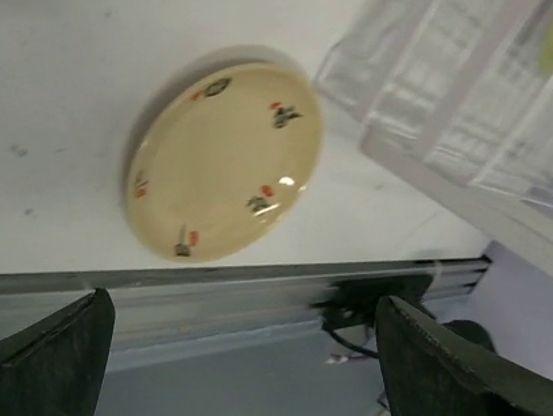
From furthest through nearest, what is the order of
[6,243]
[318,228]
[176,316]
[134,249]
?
[318,228] → [176,316] → [134,249] → [6,243]

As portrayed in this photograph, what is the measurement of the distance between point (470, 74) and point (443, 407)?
0.802 feet

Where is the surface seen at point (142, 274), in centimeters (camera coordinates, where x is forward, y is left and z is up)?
(38.7, 9.9, -5.0)

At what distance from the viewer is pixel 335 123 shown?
1.379 feet

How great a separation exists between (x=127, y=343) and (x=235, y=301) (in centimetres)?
10.5

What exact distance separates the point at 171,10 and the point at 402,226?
39.2 centimetres

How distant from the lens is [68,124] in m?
0.28

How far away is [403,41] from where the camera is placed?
33.1cm

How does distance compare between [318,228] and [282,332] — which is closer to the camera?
[318,228]

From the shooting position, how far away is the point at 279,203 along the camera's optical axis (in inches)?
16.47

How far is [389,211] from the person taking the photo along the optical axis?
1.827ft

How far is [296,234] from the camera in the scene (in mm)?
478

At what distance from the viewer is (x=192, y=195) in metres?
0.37

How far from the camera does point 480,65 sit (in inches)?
11.64

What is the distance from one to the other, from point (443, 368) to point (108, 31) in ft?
0.79

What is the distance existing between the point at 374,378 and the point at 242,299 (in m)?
0.47

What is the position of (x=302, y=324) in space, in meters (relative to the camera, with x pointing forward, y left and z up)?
(0.586, -0.029, -0.131)

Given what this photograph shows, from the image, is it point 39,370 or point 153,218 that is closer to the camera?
point 39,370

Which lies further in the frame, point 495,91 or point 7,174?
point 495,91

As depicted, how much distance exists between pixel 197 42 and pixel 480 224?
0.19 meters

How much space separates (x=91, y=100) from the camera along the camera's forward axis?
284 millimetres

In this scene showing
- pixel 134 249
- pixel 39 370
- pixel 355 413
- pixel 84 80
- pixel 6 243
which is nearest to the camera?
pixel 39 370

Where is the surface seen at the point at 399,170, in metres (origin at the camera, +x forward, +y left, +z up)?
(0.321, -0.074, 0.022)
